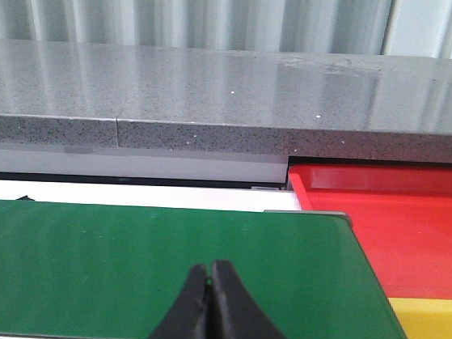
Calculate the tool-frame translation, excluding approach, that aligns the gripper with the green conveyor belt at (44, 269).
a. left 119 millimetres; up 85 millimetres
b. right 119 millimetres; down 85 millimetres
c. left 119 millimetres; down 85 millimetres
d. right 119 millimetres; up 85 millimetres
c. left 119 millimetres; down 85 millimetres
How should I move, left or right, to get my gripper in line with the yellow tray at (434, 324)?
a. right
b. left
a. right
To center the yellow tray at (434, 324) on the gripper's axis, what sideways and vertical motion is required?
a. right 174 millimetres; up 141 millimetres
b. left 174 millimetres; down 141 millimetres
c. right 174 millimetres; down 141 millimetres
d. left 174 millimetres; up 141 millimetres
c. right 174 millimetres; down 141 millimetres
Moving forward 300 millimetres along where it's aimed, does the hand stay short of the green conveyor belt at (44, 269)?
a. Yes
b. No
b. No
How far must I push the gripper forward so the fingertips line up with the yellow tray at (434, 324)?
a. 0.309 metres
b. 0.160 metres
b. 0.160 metres
